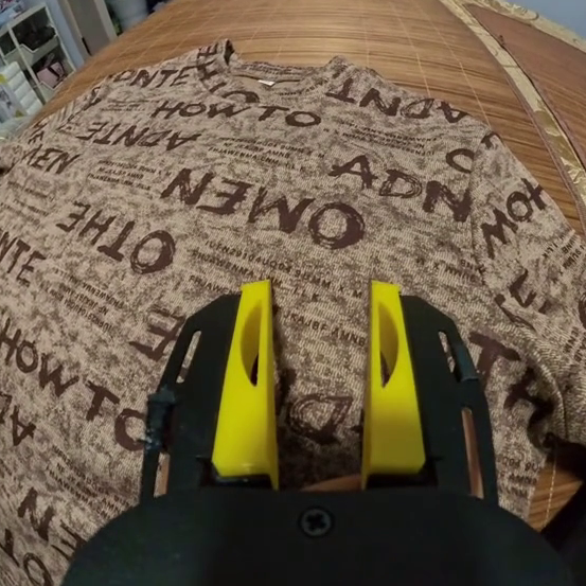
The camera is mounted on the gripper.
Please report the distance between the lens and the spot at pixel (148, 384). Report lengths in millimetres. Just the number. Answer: 168
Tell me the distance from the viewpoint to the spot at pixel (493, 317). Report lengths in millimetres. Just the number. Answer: 150
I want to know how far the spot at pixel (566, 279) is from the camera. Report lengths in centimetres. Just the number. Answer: 16.0
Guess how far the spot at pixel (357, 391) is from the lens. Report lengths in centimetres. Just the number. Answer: 15.4
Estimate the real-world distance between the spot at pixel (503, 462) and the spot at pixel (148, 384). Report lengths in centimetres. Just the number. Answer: 21.7
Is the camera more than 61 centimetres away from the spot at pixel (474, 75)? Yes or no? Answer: No
